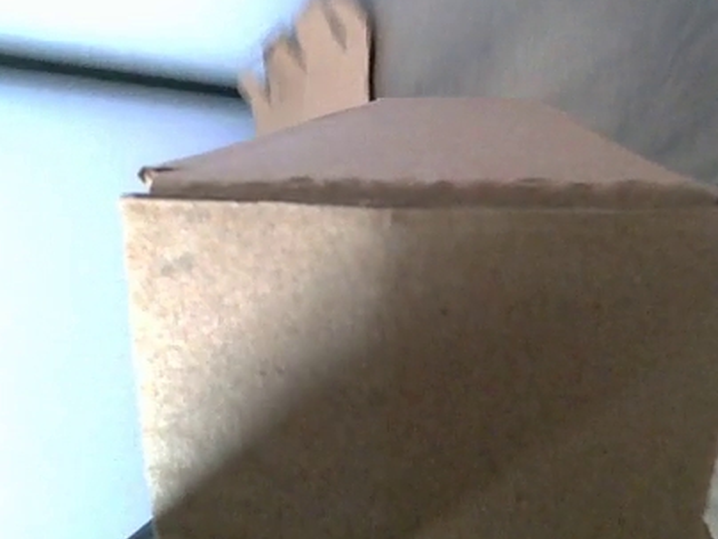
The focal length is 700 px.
Tell me how far into the scene point x=462, y=24 sits, measured from the camera. I need it in mm. No need to be exact.
419 mm
Report the depth value at point x=228, y=438. I need it in mm. No need to be exact.
65 mm
depth check: point x=276, y=331 vs point x=70, y=424, which is farther
point x=70, y=424
What distance separates point x=98, y=445 from the camera? I need it in mm. No need to be exact.
797 mm
